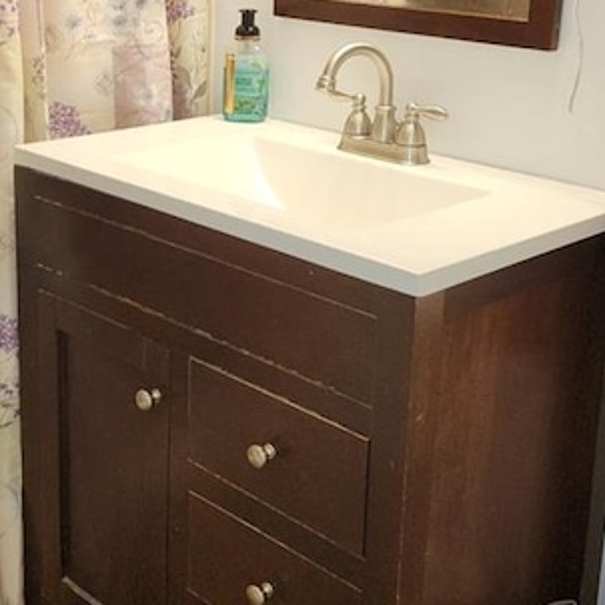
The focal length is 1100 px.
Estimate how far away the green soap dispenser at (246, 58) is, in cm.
184.2
